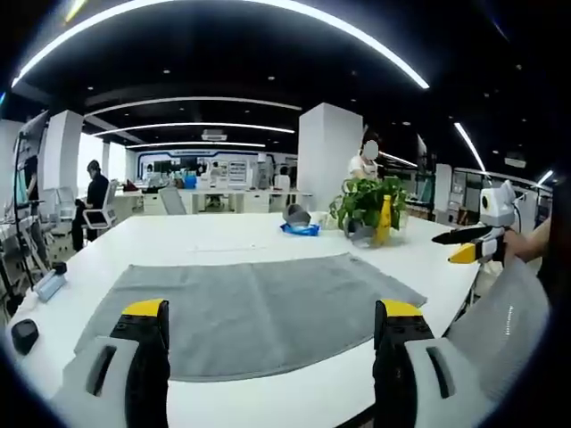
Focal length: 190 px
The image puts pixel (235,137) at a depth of 550 centimetres.
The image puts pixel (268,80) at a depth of 276 centimetres.
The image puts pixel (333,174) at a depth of 341 centimetres.
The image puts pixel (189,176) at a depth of 324 centimetres.
